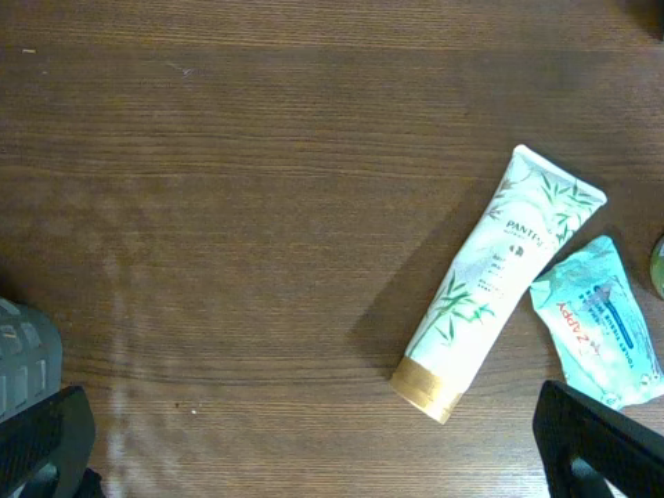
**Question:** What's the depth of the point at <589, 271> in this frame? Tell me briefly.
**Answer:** Maybe 13.5 in.

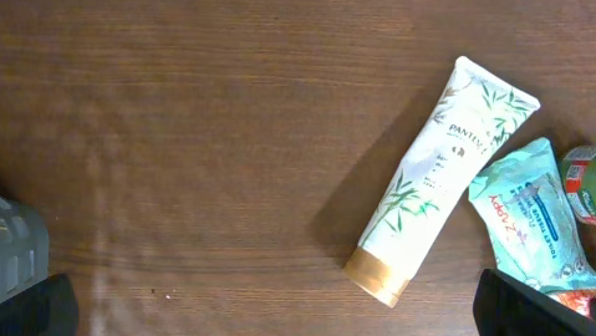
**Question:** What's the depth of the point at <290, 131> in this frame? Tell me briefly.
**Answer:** Maybe 13.9 in.

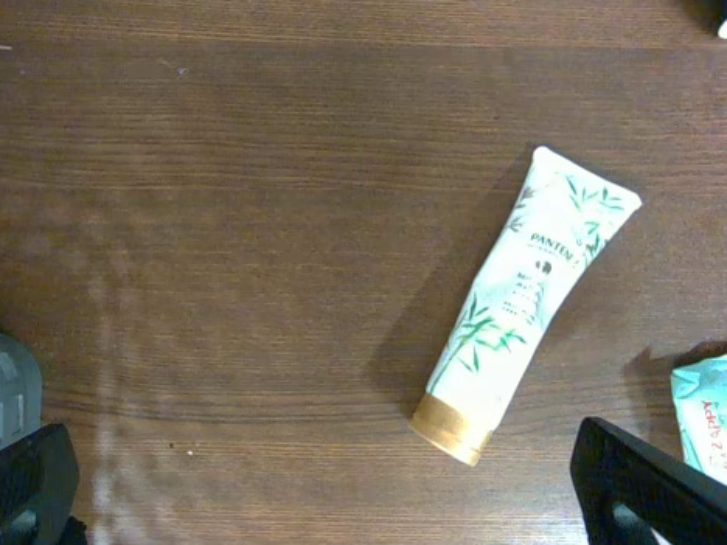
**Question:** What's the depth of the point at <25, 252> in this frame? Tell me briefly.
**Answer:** Maybe 13.3 in.

